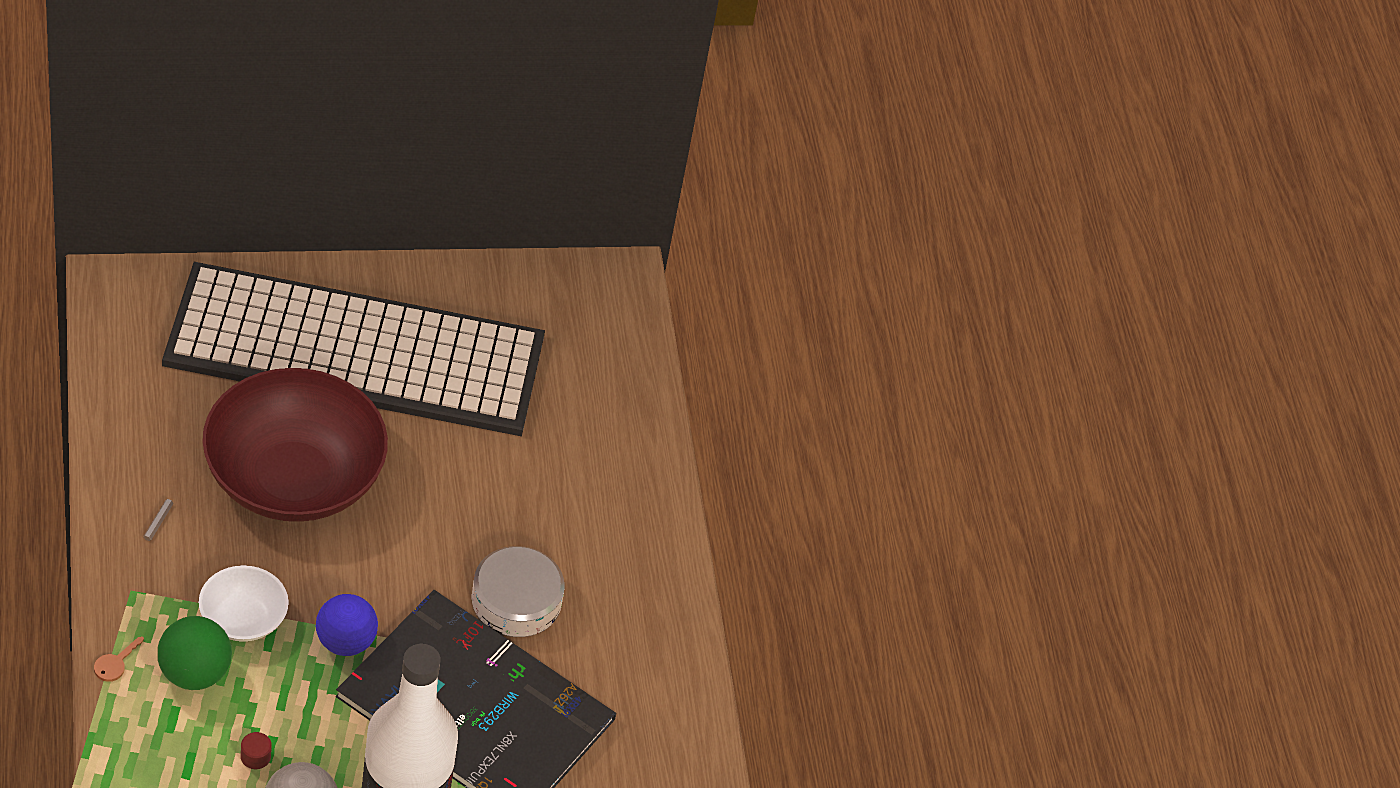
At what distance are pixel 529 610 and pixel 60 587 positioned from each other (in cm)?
103.8

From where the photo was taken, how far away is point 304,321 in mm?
3098

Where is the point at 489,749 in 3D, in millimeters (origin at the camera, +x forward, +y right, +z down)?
(2827, -190, 321)

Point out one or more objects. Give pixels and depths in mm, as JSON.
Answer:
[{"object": "ball", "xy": [194, 653], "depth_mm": 2790}]

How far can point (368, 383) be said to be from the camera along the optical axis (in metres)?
3.06

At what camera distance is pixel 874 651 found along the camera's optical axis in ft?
12.62

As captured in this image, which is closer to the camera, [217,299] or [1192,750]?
[217,299]

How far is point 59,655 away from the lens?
368.3cm

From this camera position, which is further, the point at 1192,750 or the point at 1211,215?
the point at 1211,215

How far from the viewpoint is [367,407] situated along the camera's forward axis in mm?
3005

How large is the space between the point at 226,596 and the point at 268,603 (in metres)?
0.04

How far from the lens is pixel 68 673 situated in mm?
3669

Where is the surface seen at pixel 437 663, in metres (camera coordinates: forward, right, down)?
(2.533, -0.212, 0.218)

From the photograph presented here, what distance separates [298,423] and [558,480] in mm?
257

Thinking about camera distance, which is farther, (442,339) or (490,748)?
(442,339)

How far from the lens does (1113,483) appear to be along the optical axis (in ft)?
13.32

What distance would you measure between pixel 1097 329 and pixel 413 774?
1840 millimetres

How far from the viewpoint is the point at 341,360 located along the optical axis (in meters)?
3.07
